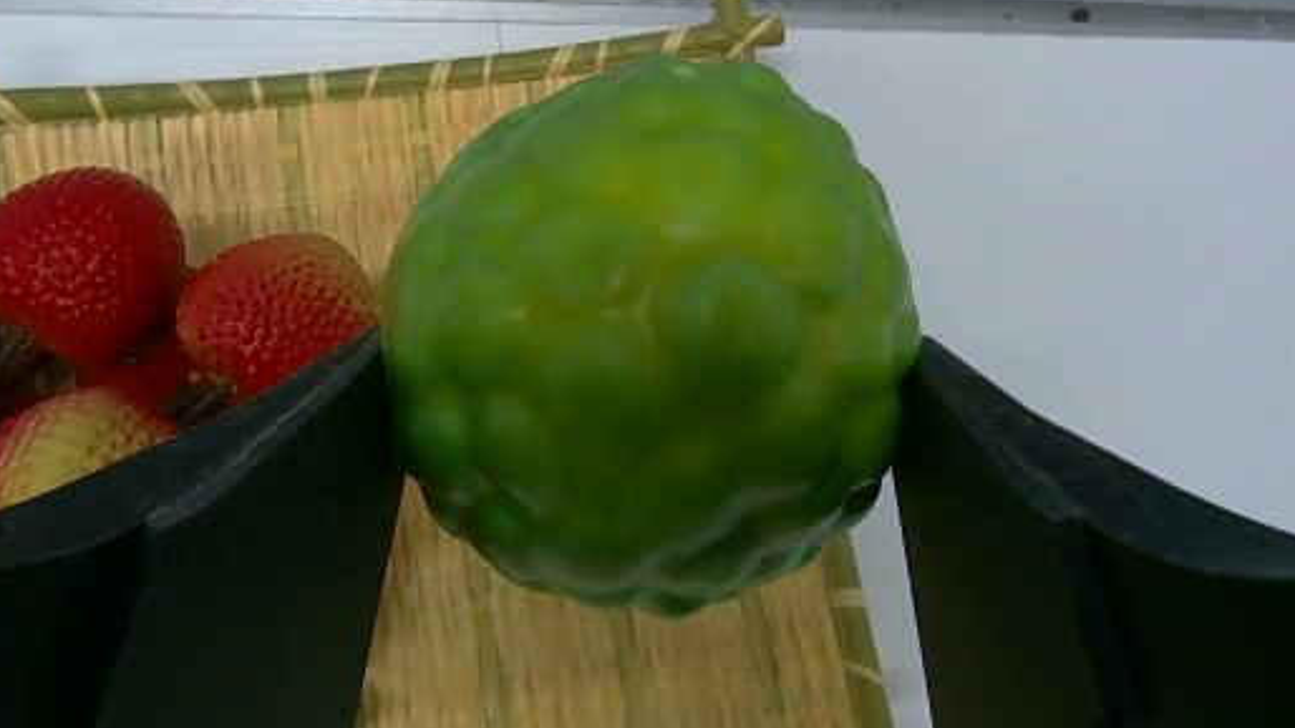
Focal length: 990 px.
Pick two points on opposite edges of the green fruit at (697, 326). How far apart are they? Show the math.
Actual size ≈ 6.6 cm
Edges: (397, 422), (906, 260)
Size in the image = √((906 − 397)² + (422 − 260)²) = 534 px
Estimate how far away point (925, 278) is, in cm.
30.1
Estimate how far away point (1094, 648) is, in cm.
7.3
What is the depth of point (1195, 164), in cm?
33.0
